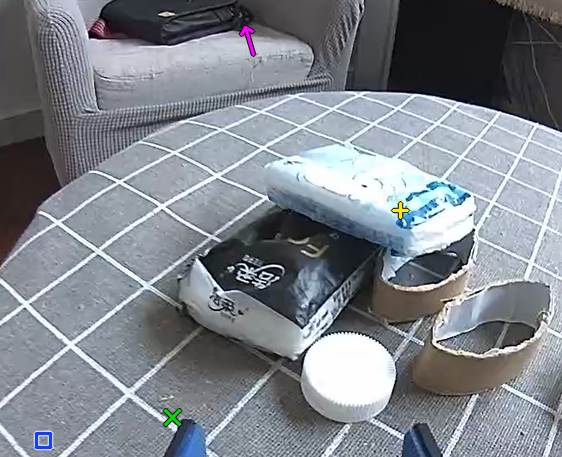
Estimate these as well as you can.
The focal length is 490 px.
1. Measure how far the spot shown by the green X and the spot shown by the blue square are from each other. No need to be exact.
0.04 metres
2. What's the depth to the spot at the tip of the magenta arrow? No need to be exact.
1.16 metres
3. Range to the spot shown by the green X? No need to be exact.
0.14 metres
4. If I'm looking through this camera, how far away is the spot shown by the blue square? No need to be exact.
0.13 metres
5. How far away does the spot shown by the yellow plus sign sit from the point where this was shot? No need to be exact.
0.16 metres
